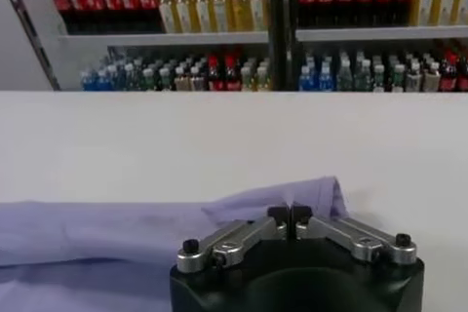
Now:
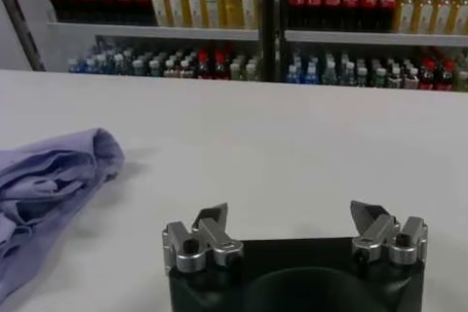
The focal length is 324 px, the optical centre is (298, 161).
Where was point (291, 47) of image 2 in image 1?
[303, 47]
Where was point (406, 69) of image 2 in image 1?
[426, 64]
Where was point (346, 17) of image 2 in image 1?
[360, 12]
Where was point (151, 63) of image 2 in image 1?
[161, 71]
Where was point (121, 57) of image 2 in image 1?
[131, 66]
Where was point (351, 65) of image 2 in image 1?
[367, 63]
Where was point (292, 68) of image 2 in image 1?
[304, 69]
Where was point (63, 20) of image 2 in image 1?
[74, 33]
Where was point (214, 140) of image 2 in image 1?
[214, 164]
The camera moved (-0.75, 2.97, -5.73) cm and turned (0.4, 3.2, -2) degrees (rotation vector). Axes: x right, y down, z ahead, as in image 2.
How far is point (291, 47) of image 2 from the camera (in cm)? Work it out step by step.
Same point in image 1: (303, 47)
Lens distortion: small
Without the rotation = (303, 47) rotated by (-0.4, -3.2, 2) degrees = (289, 49)
Disparity in x = 289 − 291 = -2 px, too small to triangulate
Depth ≈ 151.2 cm
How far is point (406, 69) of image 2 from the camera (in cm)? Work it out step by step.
Same point in image 1: (426, 64)
Lens distortion: small
Without the rotation = (426, 64) rotated by (-0.4, -3.2, 2) degrees = (408, 73)
Disparity in y = 73 − 69 = 4 px, too small to triangulate
Depth ≈ 143.6 cm
